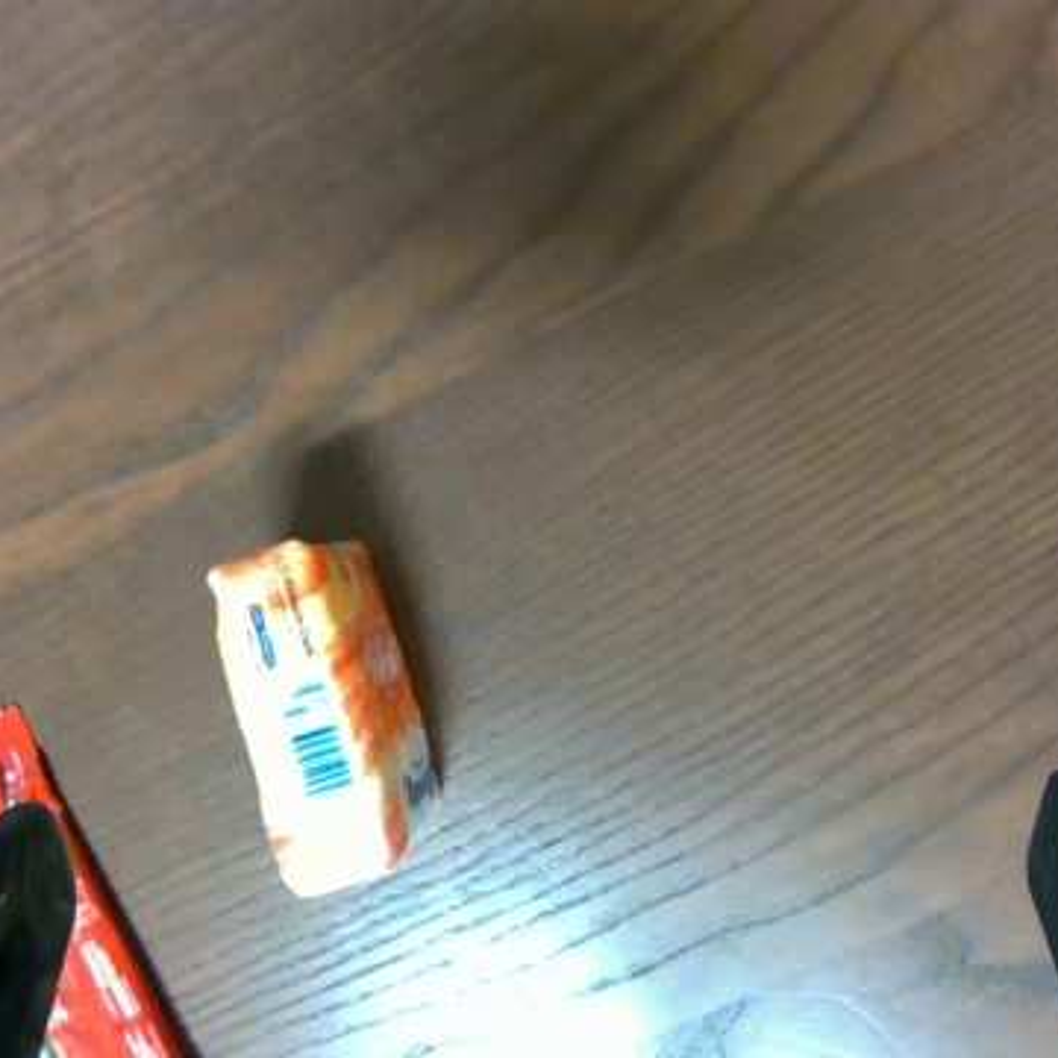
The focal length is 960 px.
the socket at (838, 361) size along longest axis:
Not in this picture
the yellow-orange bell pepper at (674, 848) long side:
Can't see any yellow-orange bell pepper
approx. length of the small orange box at (324, 712):
3 in
